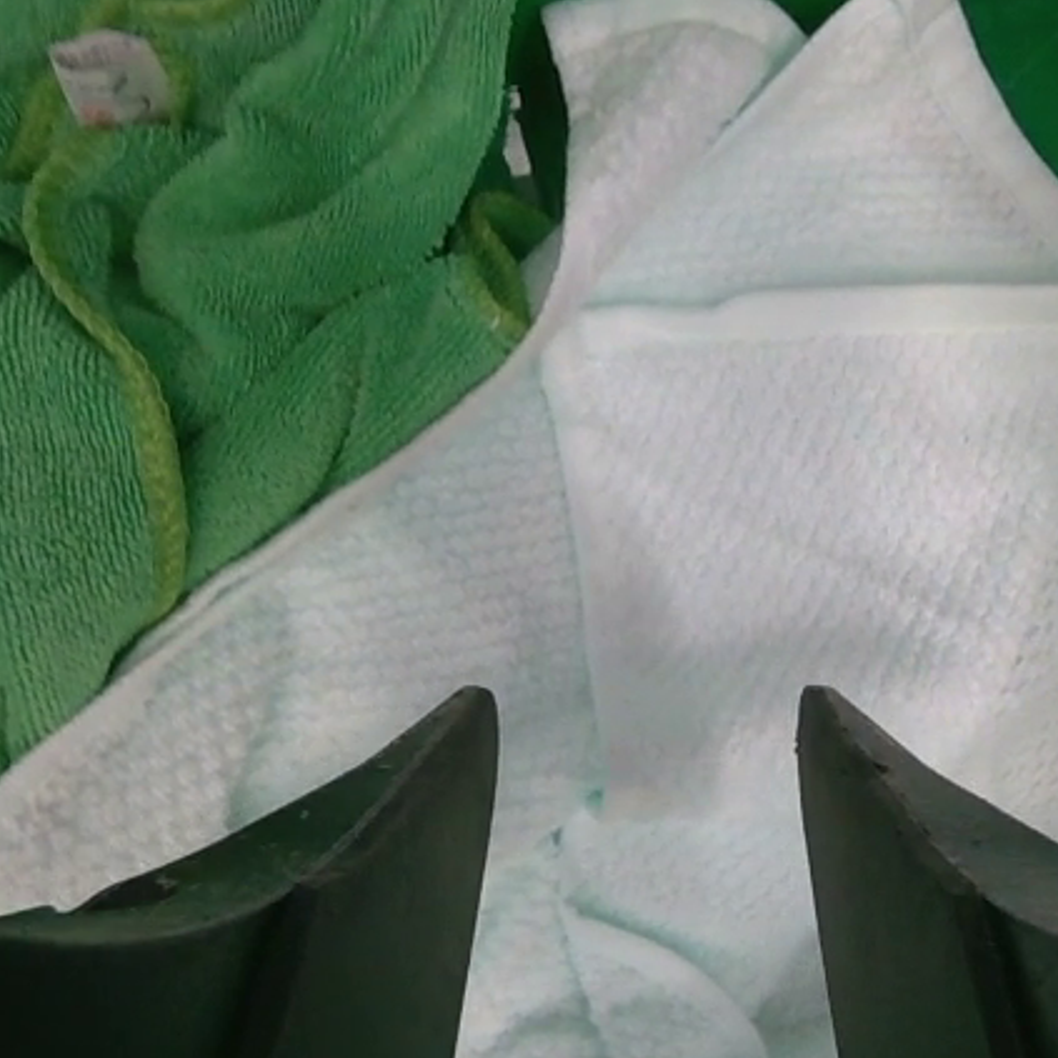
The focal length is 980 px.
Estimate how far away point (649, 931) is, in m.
0.204
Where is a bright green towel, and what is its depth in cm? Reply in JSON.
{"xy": [151, 333], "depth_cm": 15.8}
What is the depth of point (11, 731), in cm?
15.8
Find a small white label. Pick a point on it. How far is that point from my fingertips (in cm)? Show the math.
Where the fingertips would meet: at (645, 706), depth ≈ 14.9 cm
Small white label: at (111, 76), depth ≈ 14.4 cm
Ahead = object depth - fingertip depth = 14.4 - 14.9 = -0.5 cm
Right of the fingertips ≈ -7.9 cm
Down from the fingertips ≈ -9.4 cm
Total distance = √(ahead² + right² + down²) = √((-0.5)² + (-7.9)² + (-9.4)²) = 12.3 cm
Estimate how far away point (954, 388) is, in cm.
22.0
